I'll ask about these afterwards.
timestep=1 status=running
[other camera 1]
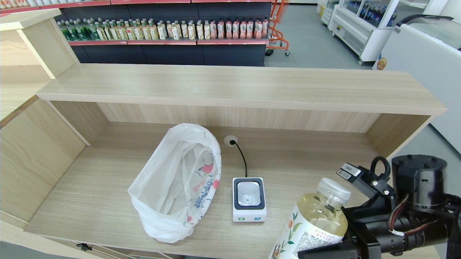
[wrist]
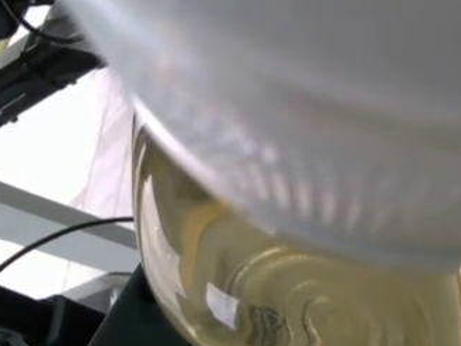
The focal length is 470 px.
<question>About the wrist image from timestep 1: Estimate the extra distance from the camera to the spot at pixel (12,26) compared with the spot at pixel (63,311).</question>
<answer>17.3 centimetres.</answer>
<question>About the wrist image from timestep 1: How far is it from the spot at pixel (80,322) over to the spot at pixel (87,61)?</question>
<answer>29.4 centimetres.</answer>
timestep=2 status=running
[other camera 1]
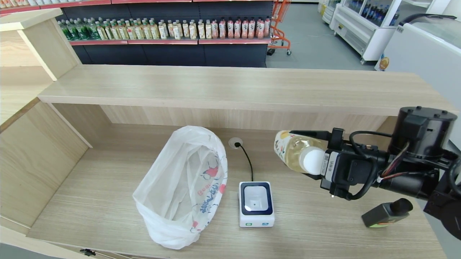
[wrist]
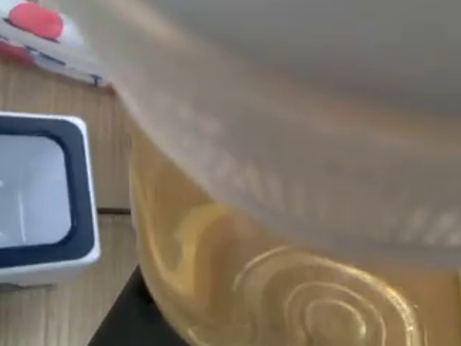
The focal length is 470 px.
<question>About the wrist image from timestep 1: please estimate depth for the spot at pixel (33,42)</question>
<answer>53.5 centimetres.</answer>
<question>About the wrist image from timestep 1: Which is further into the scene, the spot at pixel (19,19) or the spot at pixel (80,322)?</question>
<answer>The spot at pixel (19,19).</answer>
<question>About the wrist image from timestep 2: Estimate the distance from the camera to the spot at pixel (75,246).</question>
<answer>27.4 centimetres.</answer>
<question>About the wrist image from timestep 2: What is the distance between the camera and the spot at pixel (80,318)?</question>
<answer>33.5 centimetres.</answer>
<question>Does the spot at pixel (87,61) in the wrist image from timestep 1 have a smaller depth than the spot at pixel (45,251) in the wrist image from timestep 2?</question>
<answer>No.</answer>
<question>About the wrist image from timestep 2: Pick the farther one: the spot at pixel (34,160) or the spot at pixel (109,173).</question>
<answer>The spot at pixel (109,173).</answer>
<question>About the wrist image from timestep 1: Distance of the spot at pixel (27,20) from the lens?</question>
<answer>51.2 centimetres.</answer>
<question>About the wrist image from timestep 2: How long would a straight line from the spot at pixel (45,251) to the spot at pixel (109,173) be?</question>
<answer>12.1 centimetres.</answer>
